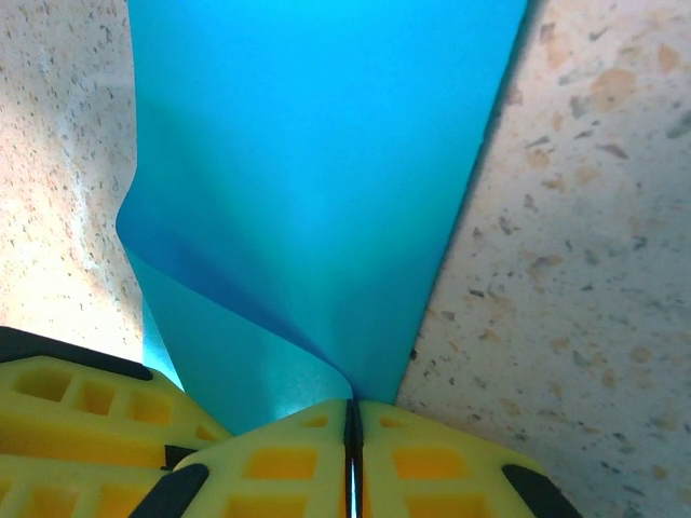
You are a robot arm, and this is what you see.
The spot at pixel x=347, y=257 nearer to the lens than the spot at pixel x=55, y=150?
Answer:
yes
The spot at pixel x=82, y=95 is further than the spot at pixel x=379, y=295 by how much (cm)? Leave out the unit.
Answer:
5.0
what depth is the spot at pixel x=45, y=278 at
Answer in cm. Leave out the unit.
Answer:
20.0
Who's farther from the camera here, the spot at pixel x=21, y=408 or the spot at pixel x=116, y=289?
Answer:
spot at pixel x=116, y=289
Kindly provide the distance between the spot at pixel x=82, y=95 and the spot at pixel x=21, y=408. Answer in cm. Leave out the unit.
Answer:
9.5
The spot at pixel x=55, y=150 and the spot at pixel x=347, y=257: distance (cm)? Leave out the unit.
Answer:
13.4
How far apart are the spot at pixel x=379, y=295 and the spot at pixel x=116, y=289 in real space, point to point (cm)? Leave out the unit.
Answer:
11.8
